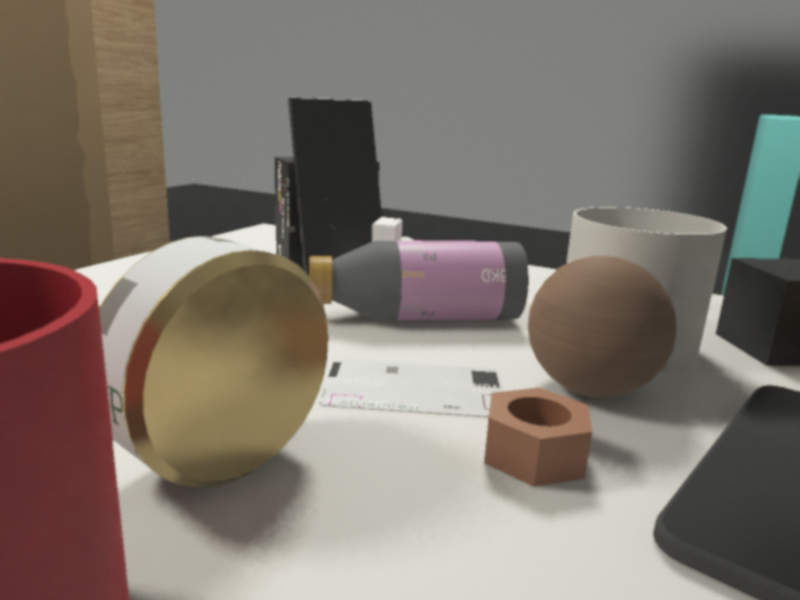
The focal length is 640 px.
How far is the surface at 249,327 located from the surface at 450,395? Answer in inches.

4.9

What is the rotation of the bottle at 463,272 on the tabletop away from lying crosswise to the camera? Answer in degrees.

9

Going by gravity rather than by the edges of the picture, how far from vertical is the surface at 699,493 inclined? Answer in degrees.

90

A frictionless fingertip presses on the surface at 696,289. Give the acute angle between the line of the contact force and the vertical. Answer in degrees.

89

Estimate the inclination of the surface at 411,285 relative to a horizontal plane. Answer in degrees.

81

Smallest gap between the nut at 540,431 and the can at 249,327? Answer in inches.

2.6

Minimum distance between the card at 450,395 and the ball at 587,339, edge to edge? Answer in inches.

0.9

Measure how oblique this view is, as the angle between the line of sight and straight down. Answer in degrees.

72

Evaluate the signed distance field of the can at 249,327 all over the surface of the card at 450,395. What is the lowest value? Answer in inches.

1.2

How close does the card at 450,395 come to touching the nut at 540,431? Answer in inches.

0.5

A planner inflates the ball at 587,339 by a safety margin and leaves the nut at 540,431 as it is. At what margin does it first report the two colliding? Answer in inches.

1.0

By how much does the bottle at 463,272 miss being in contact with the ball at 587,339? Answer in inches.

2.0

